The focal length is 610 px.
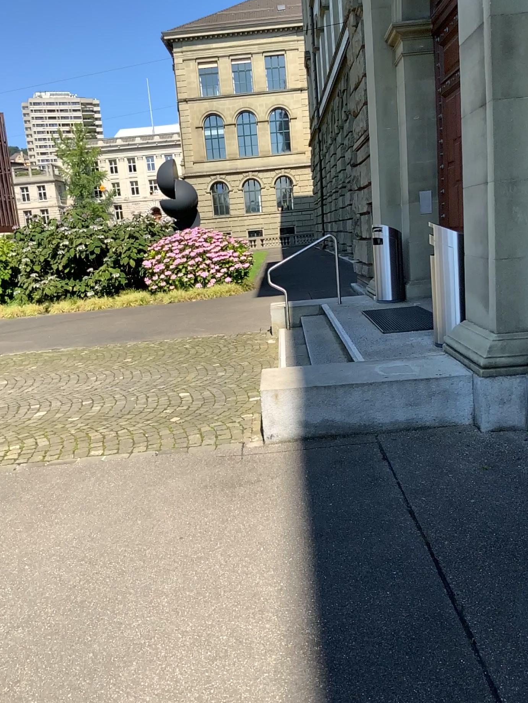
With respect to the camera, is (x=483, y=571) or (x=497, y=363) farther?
(x=497, y=363)

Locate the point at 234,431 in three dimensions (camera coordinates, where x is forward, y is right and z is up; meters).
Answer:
(4.92, -0.24, -0.65)

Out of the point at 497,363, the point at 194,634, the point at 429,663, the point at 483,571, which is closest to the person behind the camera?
the point at 429,663

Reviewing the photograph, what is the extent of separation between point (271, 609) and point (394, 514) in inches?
36.9

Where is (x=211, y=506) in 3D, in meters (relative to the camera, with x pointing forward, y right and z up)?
(3.52, -0.30, -0.89)

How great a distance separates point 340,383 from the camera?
14.2 feet

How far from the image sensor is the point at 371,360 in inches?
190

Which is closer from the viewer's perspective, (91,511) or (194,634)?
(194,634)

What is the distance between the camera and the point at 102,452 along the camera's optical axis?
4.79m

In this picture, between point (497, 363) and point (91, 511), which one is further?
point (497, 363)

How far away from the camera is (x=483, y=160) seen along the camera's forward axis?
417 centimetres

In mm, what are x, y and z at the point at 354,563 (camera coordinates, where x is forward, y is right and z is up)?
(2791, 411, -961)

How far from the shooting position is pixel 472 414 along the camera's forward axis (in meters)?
4.20

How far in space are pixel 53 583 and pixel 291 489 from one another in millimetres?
1392

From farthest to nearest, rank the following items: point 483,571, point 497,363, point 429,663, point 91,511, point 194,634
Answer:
point 497,363 > point 91,511 > point 483,571 > point 194,634 > point 429,663

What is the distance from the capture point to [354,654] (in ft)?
7.31

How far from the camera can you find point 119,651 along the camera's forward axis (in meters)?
2.37

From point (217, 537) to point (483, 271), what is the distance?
8.51 feet

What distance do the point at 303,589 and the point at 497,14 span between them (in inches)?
147

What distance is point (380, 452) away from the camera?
4.00 meters

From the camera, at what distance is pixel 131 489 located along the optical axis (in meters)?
3.84

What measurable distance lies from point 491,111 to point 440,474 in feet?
7.82

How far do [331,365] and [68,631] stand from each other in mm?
2678
